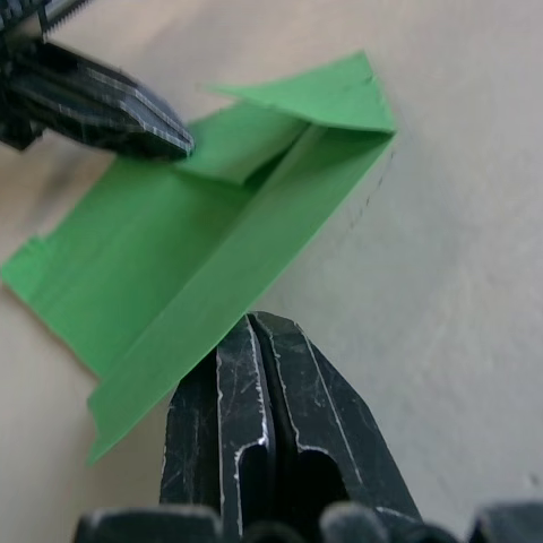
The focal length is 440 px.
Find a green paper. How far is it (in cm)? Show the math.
Location: (167, 251)
Opposite edges: (69, 344), (363, 57)
Span in pixels = sqrt((363 - 69)^2 + (344 - 57)^2) = 411 px
Physical span: about 13.2 cm
Depth = focal length * physical span / span in pixels = 440 * 13.2 / 411 = 14.1 cm
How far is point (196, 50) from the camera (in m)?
0.182
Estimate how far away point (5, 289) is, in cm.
17.0
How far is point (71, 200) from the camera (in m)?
0.182
